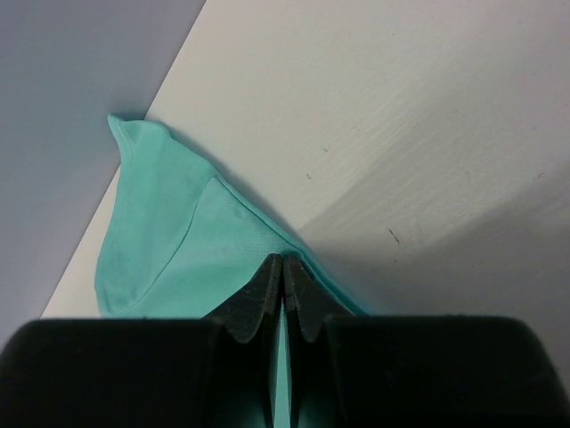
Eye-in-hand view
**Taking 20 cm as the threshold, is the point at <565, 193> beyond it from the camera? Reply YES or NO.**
NO

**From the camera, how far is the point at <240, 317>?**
around 8 cm

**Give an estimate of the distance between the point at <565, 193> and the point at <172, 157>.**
around 16 cm

